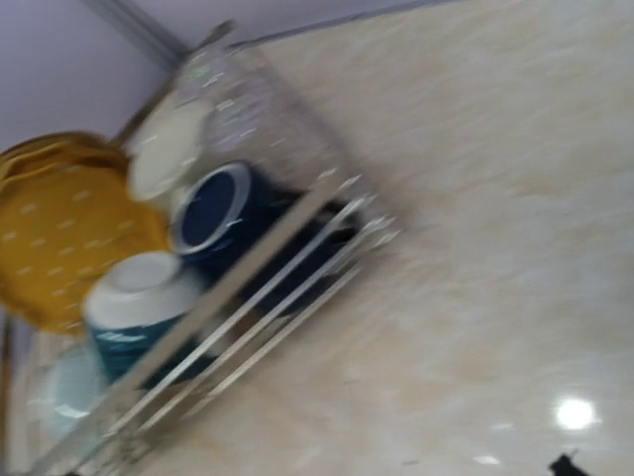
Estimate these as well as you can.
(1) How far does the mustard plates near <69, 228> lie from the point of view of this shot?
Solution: 45.5 cm
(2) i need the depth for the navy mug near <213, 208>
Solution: 32.7 cm
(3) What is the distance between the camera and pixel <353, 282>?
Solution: 37.6 cm
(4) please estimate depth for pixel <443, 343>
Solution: 30.8 cm
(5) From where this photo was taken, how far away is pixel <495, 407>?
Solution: 26.8 cm
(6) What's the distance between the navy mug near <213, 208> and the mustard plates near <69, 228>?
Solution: 21.1 cm
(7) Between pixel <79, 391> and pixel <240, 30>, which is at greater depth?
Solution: Pixel <240, 30>
